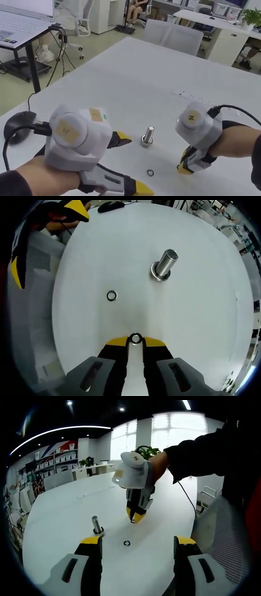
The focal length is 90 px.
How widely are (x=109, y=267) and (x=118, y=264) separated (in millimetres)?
17

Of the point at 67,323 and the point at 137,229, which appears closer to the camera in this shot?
the point at 67,323

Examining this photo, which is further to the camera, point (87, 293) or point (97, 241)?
point (97, 241)

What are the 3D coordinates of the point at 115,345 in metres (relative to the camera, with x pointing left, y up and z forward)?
(0.015, -0.047, 0.079)

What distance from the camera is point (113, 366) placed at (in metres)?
0.050

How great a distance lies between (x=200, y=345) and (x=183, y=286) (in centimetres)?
14.1

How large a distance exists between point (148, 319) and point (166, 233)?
225 millimetres

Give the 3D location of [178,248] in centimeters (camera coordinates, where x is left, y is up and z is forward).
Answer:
(-11.6, 12.0, 17.1)

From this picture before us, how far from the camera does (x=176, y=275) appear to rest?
0.519 ft

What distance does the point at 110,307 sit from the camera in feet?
0.489

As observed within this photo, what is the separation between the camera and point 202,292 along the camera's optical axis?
0.496 feet

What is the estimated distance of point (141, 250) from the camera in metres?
0.169

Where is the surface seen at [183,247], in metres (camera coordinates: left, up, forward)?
(-0.134, 0.131, 0.173)

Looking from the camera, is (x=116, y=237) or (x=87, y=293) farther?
(x=116, y=237)

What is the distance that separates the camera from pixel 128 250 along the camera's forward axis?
16.9 cm

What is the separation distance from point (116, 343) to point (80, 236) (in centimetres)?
29.1

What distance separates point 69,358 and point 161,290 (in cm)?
24.5

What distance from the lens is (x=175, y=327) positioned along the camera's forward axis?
14.1 cm

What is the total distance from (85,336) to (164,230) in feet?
1.047

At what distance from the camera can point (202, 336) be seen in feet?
0.441

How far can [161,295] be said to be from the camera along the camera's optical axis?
15.1cm
